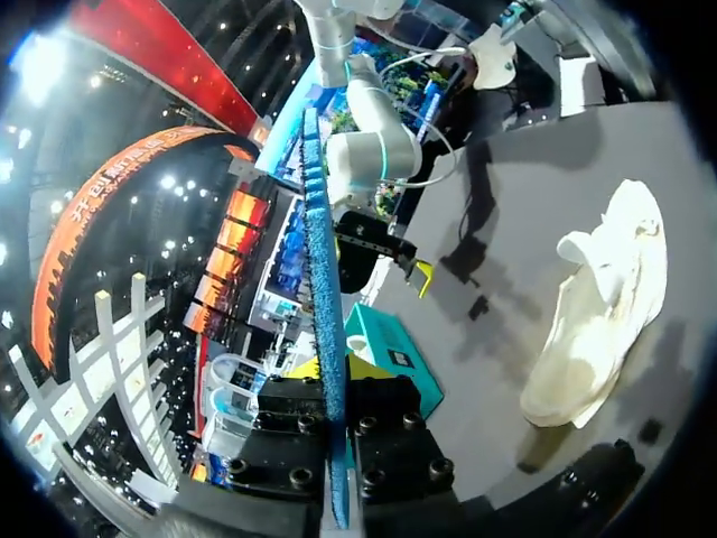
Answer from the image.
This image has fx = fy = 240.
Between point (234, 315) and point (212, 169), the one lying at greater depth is point (234, 315).
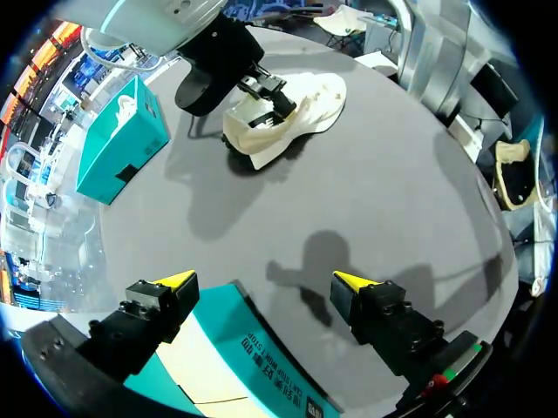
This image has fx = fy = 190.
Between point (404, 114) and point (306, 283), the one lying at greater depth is point (404, 114).
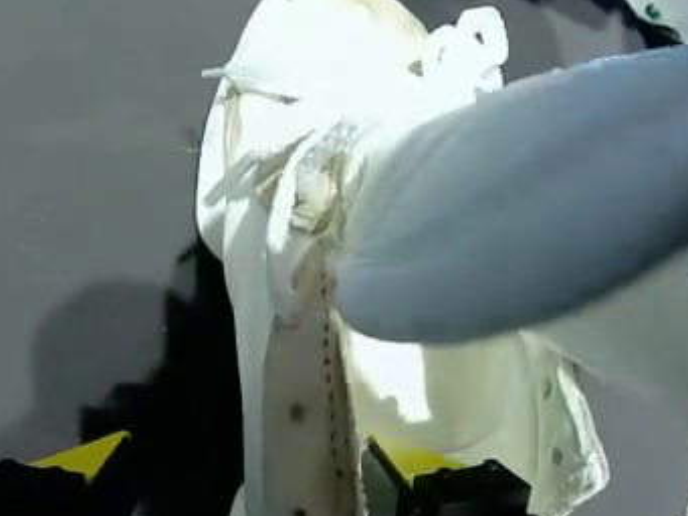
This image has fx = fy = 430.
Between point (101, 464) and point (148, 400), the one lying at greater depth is point (148, 400).
